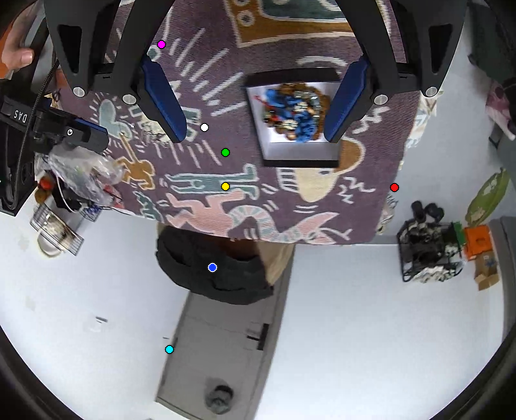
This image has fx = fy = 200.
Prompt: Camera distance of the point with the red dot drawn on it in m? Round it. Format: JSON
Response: {"value_m": 1.17}

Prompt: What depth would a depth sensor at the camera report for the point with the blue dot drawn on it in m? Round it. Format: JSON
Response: {"value_m": 0.67}

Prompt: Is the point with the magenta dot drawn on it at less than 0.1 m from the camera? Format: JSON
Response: {"value": false}

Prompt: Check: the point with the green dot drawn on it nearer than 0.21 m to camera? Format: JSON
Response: {"value": false}

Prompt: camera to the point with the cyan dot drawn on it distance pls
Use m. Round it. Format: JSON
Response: {"value_m": 1.25}

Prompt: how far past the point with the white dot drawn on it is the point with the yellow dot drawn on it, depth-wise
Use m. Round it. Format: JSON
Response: {"value_m": 0.10}

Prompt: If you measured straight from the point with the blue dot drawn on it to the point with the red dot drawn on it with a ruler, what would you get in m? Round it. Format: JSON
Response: {"value_m": 1.28}

